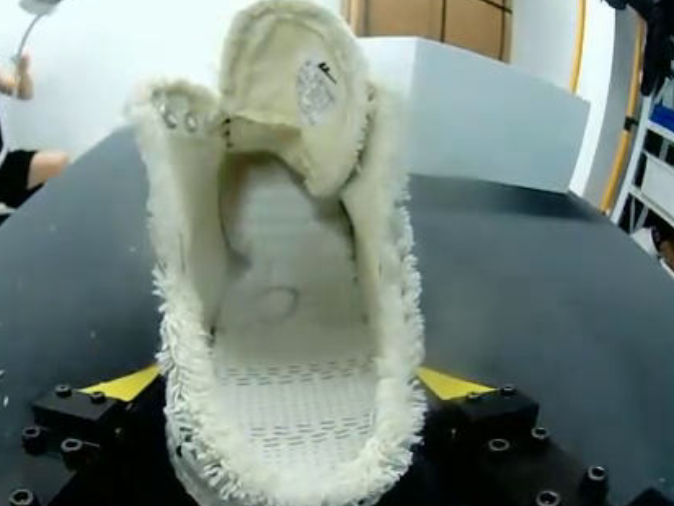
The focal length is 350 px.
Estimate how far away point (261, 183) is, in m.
0.16
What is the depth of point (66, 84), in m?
1.24
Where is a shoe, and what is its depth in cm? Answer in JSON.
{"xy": [288, 275], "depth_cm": 13.8}
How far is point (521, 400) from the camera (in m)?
0.07
